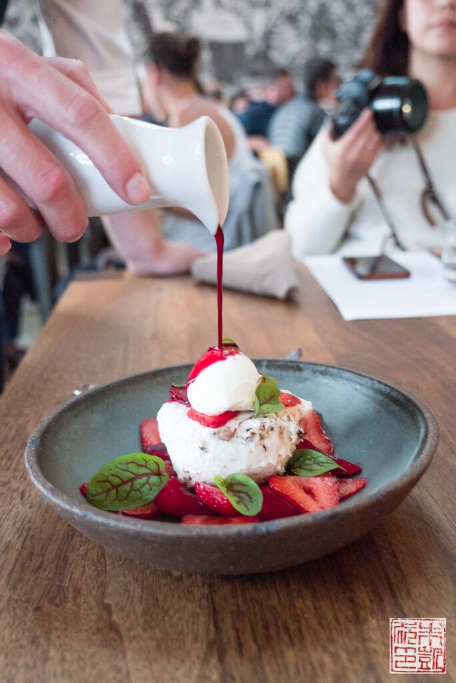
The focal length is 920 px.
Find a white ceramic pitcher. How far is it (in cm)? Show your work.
Location: (163, 163)
Edges: (34, 134), (228, 179)
Span in the image = √((228 - 34)² + (179 - 134)²) = 199 px
Actual span ≈ 10.5 cm
Depth = focal length × actual span / span in the image = 920 × 10.5 / 199 = 48.5 cm
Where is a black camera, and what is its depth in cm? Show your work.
Location: (383, 102)
Edges: (337, 101), (427, 105)
Span in the image = √((427 - 337)² + (105 - 101)²) = 90 px
Actual span ≈ 10.6 cm
Depth = focal length × actual span / span in the image = 920 × 10.6 / 90 = 108.4 cm
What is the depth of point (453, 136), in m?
1.207
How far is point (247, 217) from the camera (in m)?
1.361
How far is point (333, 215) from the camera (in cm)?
116.4
